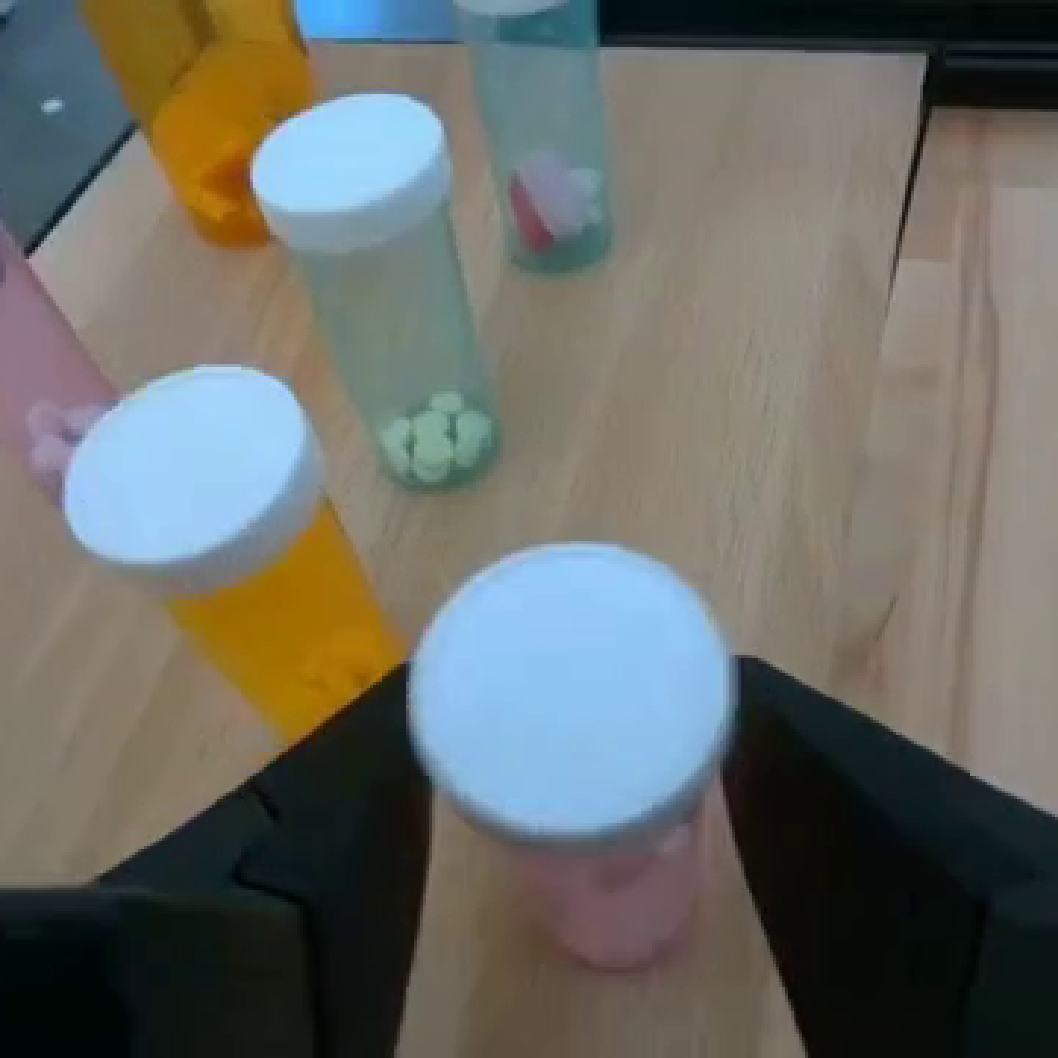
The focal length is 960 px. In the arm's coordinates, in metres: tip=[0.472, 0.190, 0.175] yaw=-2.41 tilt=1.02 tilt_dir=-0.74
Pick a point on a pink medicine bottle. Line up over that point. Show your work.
Pink medicine bottle: at (580, 739)
Spot straight below the gripper: (573, 704)
Error right in the image ≈ 0.002 m
Error up in the image ≈ -0.015 m
Image right, in the arm's axes = (cos(yaw), sin(yaw)) = (cos(-2.41), sin(-2.41)) = (-0.744, -0.668)
Image up, in the arm's axes = (-sin(yaw), cos(yaw)) = (0.668, -0.744)
Move = error right × image right + error up × image up = 0.002 × (-0.744, -0.668) + (-0.015) × (0.668, -0.744) = (-0.012, 0.010) m
Goal = tip + move = (0.472, 0.190) + (-0.012, 0.010) = (0.460, 0.200) m
Distance to move = √((-0.012)² + 0.010²) = 0.016 m
Lined up to begin with (within 0.02 m)? 0.016 < 0.02, so yes
